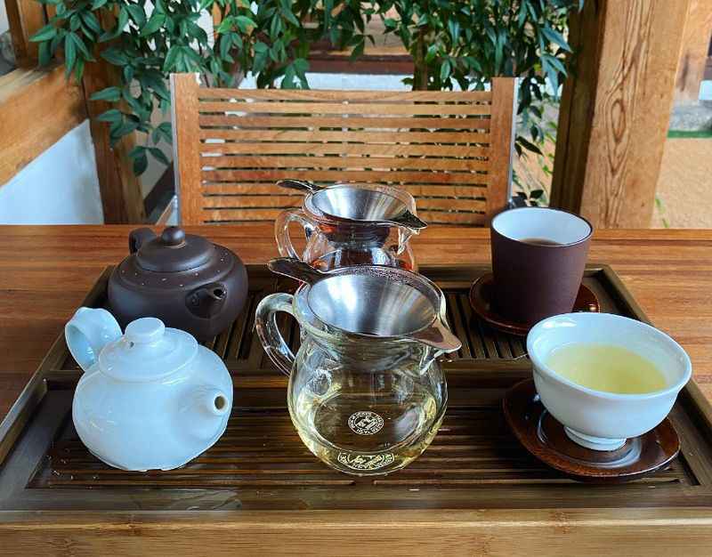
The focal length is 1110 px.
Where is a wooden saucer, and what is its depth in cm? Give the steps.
Pixel: (578, 456)
Edge pixels: (505, 418), (666, 464)
Size in the image = sqrt((666 - 505)^2 + (464 - 418)^2) = 167 px
Actual size ≈ 8.9 cm
Depth = focal length * actual size / size in the image = 1110 * 8.9 / 167 = 59.2 cm
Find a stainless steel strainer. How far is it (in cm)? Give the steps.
Pixel: (375, 302)
Edge pixels: (270, 269), (458, 340)
Size in the image = sqrt((458 - 270)^2 + (340 - 269)^2) = 201 px
Actual size ≈ 10.8 cm
Depth = focal length * actual size / size in the image = 1110 * 10.8 / 201 = 59.6 cm
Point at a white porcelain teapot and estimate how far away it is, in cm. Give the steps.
Pixel: (146, 391)
Edge pixels: (66, 327), (212, 443)
Size in the image = sqrt((212 - 66)^2 + (443 - 327)^2) = 186 px
Actual size ≈ 9.7 cm
Depth = focal length * actual size / size in the image = 1110 * 9.7 / 186 = 57.9 cm
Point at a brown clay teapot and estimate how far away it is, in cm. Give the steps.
Pixel: (178, 283)
Edge pixels: (112, 272), (246, 294)
Size in the image = sqrt((246 - 112)^2 + (294 - 272)^2) = 136 px
Actual size ≈ 8.2 cm
Depth = focal length * actual size / size in the image = 1110 * 8.2 / 136 = 66.9 cm
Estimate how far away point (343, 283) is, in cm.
59.9
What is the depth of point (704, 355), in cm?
70.7
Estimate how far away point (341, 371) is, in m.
0.579
